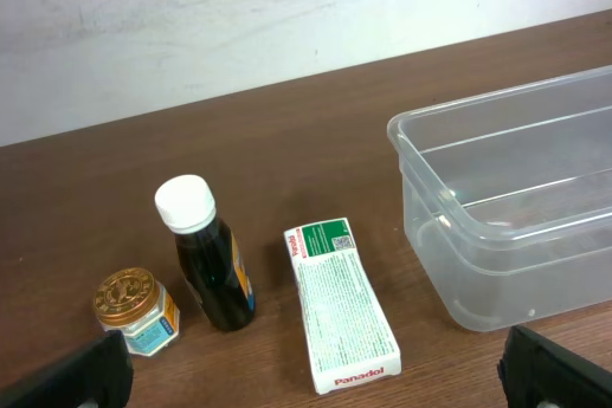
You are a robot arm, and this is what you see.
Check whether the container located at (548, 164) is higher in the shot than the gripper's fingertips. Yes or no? yes
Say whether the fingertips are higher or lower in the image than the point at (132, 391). higher
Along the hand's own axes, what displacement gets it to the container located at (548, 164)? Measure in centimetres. 19.5 centimetres to the right / 3.3 centimetres down / 24.0 centimetres forward
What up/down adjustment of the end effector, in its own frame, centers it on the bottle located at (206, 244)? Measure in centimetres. 4.1 centimetres down
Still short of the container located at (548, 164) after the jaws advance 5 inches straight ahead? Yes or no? yes
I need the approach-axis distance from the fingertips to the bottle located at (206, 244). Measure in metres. 0.120 metres
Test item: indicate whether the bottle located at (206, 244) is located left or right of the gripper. left
